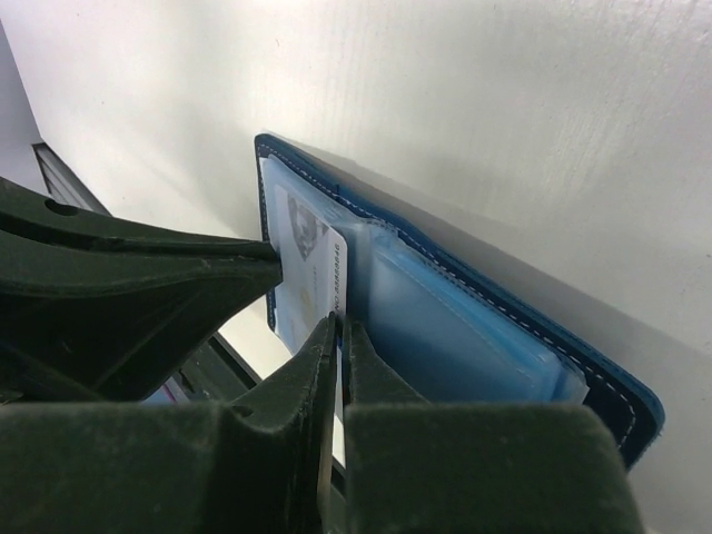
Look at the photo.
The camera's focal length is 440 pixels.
The horizontal offset in the image from the tool tip to the navy-blue folding card holder at <631, 411> is 6.5 centimeters right.
